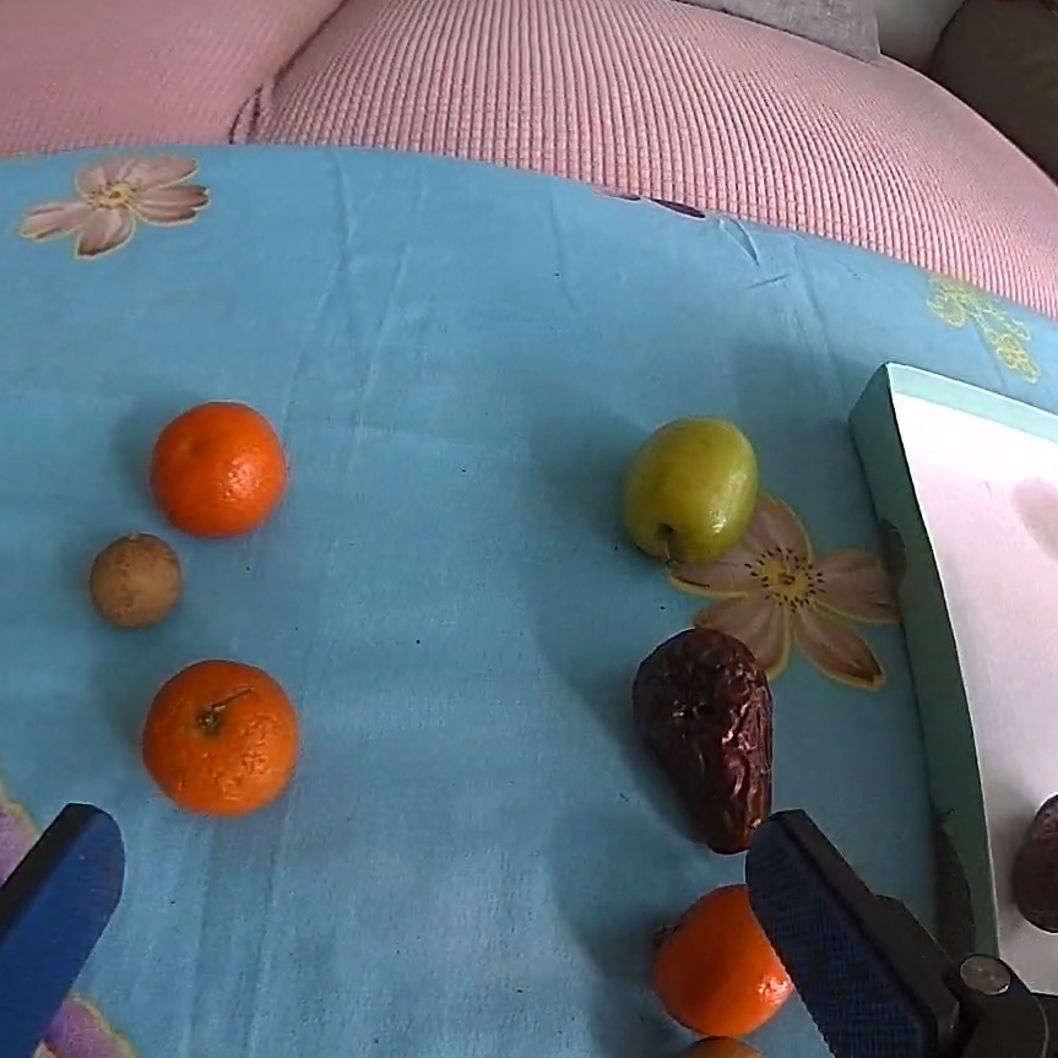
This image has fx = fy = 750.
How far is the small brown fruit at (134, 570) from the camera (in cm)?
19.1
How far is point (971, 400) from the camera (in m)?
0.23
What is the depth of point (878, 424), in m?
0.23
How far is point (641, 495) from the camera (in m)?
0.21
